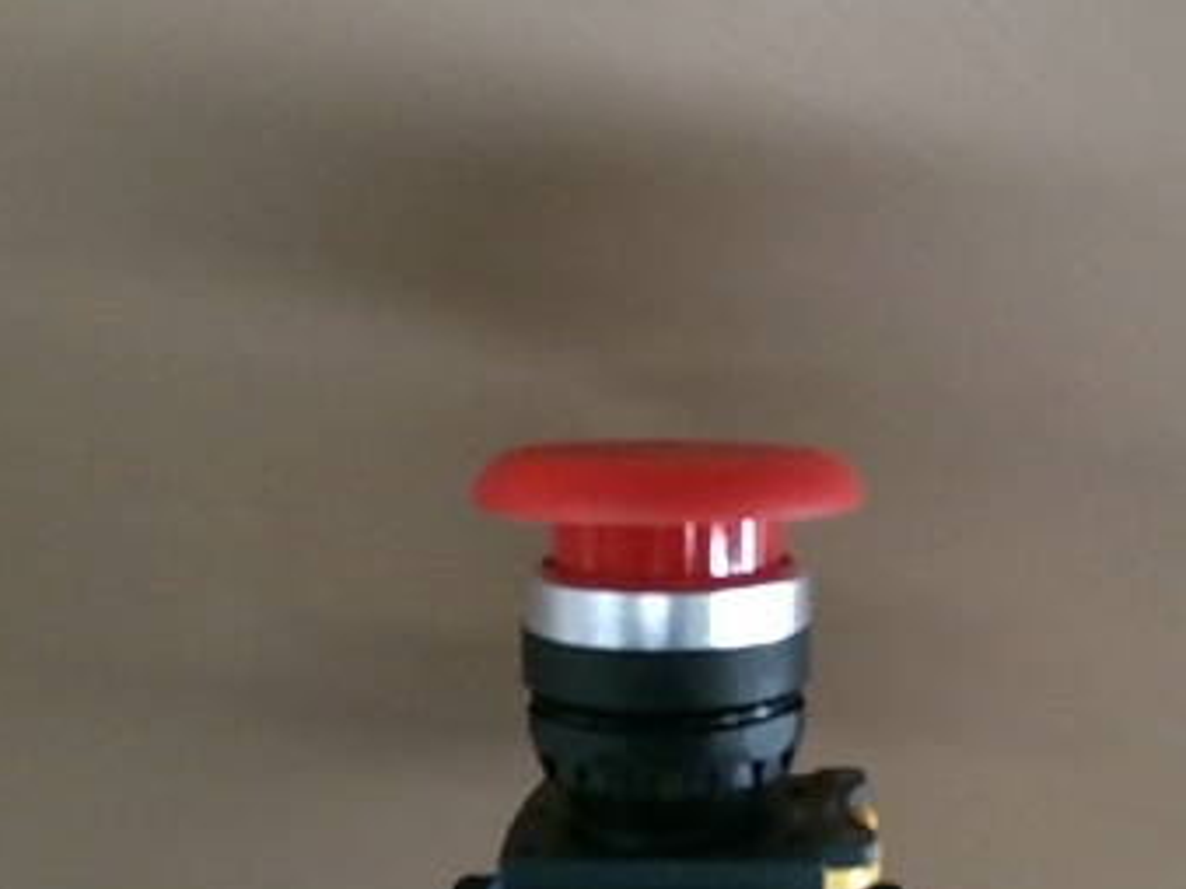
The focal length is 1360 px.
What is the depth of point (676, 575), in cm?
13.5
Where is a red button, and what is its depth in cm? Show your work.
Location: (652, 516)
Endpoints: (509, 516), (823, 516)
Size in pixels = 823 − 509 = 314 px
Real size ≈ 3.2 cm
Depth = focal length × real size ÷ size in pixels = 1360 × 3.2 ÷ 314 = 13.9 cm
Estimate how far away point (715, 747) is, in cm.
13.5
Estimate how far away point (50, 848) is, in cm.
27.0
